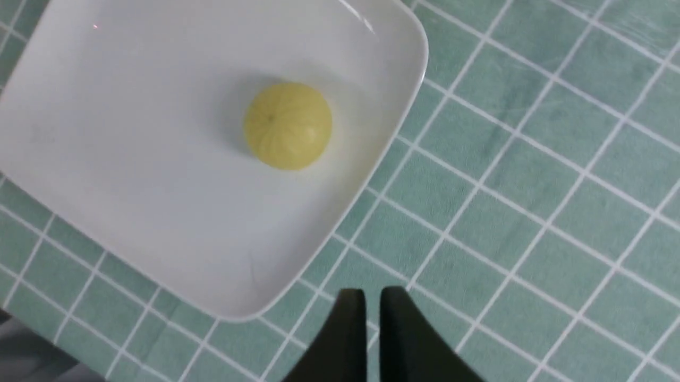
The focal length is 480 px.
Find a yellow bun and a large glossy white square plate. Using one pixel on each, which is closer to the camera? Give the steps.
Yellow bun: pixel (289, 121), depth ~ 27.6 cm
Large glossy white square plate: pixel (142, 73), depth ~ 33.2 cm
Compare the depths: 27.6 < 33.2
Closer: yellow bun
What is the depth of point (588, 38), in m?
0.29
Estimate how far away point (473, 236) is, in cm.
31.6
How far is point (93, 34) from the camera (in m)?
0.33
